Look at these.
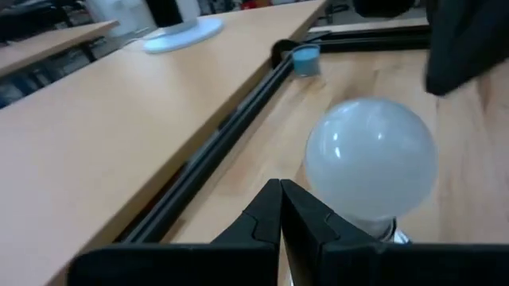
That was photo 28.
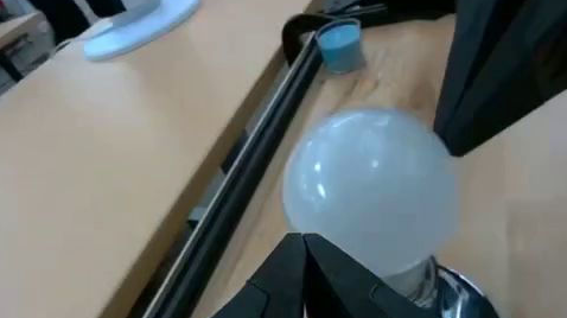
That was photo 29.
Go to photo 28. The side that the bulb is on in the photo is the right.
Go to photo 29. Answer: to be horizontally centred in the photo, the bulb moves left.
